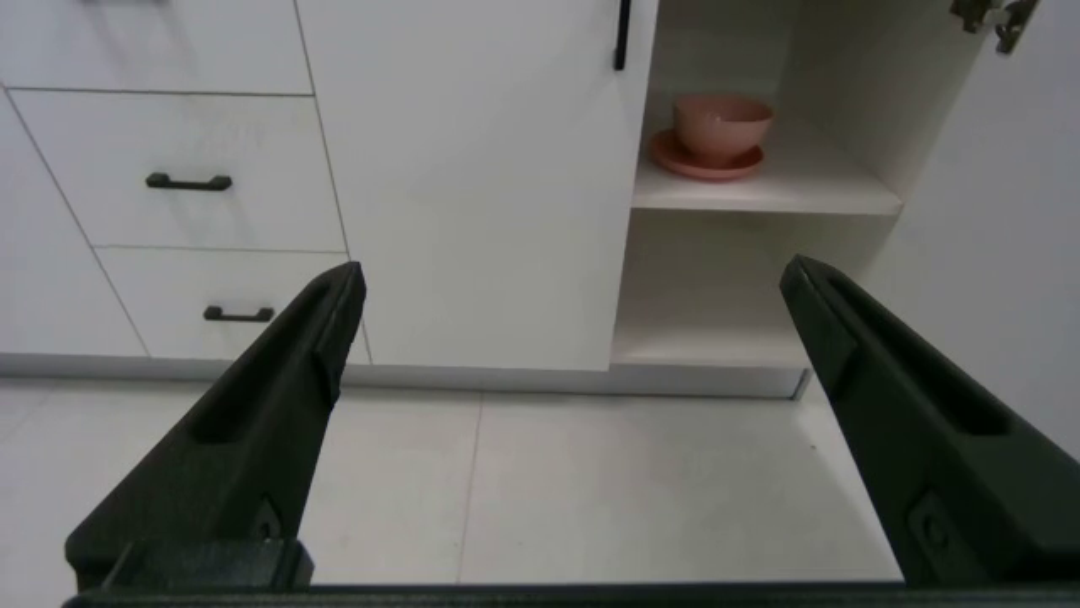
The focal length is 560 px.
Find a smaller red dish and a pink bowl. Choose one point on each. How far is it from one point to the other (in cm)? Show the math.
Smaller red dish: pixel (669, 152), depth ≈ 83.6 cm
Pink bowl: pixel (711, 132), depth ≈ 79.2 cm
Difference in the image plane ≈ 5.3 cm
Depth difference = 83.6 - 79.2 = 4.4 cm
Total distance = sqrt(difference in the image plane^2 + depth difference^2) = sqrt(5.3^2 + 4.4^2) = 6.9 cm
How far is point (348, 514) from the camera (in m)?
0.815
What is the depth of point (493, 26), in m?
0.612
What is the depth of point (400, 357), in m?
0.891
